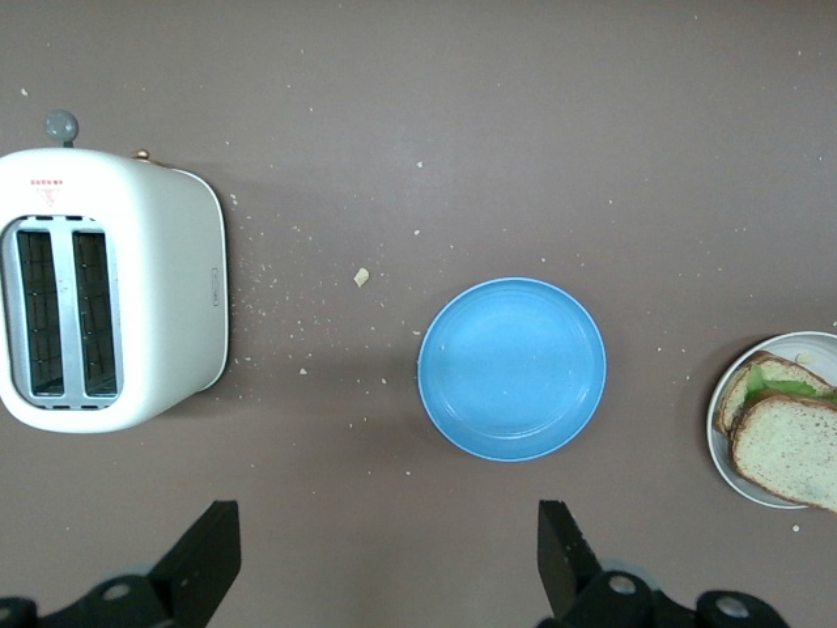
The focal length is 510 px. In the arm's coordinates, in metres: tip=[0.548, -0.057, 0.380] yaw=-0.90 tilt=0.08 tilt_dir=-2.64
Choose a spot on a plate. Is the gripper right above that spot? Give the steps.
Plate: pixel (513, 365)
Going straight down, the gripper lands at: (418, 317)
Offset right in the image ≈ 0.102 m
Offset up in the image ≈ -0.054 m
Image right, in the arm's axes = (cos(yaw), sin(yaw)) = (cos(-0.90), sin(-0.90)) = (0.622, -0.783)
Image up, in the arm's axes = (-sin(yaw), cos(yaw)) = (0.783, 0.622)
Move = offset right × image right + offset up × image up = 0.102 × (0.622, -0.783) + (-0.054) × (0.783, 0.622) = (0.021, -0.113) m
New position = tip + move = (0.548, -0.057) + (0.021, -0.113) = (0.569, -0.170) m
Length of the move = √(0.021² + (-0.113)²) = 0.115 m
Lined up (within 0.02 m)? 0.115 ≥ 0.02, so no
